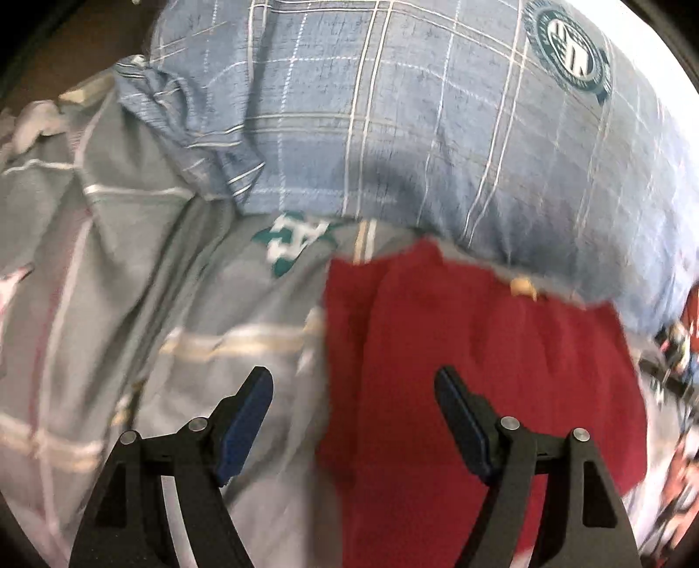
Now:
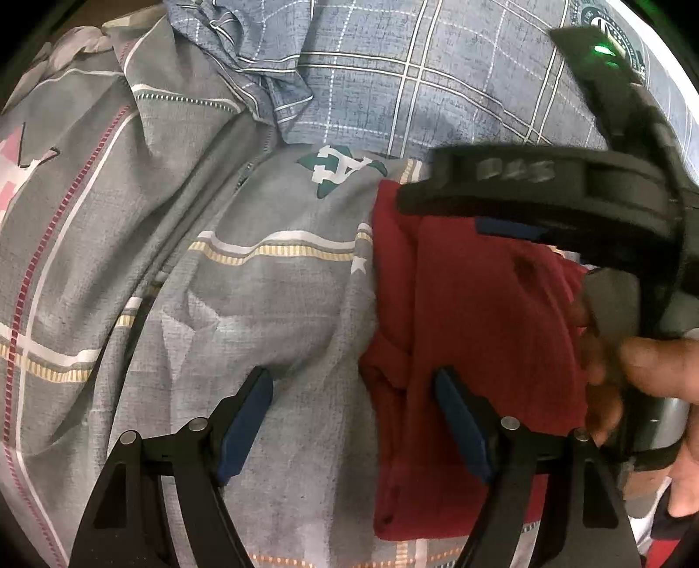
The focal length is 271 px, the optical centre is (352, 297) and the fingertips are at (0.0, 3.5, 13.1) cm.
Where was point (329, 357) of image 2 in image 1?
[288, 448]
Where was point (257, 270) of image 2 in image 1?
[223, 366]
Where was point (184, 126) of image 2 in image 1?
[139, 228]
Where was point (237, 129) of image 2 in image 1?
[191, 216]
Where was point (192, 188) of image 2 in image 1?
[156, 290]
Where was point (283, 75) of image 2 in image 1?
[230, 148]
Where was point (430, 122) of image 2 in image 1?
[381, 177]
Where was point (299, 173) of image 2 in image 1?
[254, 254]
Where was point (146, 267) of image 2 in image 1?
[127, 373]
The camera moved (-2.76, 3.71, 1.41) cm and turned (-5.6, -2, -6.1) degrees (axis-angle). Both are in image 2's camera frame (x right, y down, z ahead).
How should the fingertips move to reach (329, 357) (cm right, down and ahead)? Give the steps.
In image 1: (288, 448)
Lens distortion: too large to triangulate
Estimated depth: about 12.5 cm
Right of the camera = (x - centre x) * depth / focal length = (329 - 352) * 12.5 / 271 = -1.1 cm
Down from the camera = (y - centre y) * depth / focal length = (357 - 297) * 12.5 / 271 = 2.8 cm
From the fingertips = (right, down, depth) - fingertips = (-1.1, 2.8, 12.5) - (0.0, 3.5, 13.1) = (-1.1, -0.7, -0.6) cm
Between the fingers? yes
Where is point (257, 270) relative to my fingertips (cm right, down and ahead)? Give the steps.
In image 1: (223, 366)
Lens distortion: too large to triangulate
Estimated depth: about 15.6 cm
Right of the camera: about -5.7 cm
Down from the camera: about -1.6 cm
From the fingertips = (right, down, depth) - fingertips = (-5.7, -1.6, 15.6) - (0.0, 3.5, 13.1) = (-5.7, -5.1, 2.5) cm
Between the fingers? no
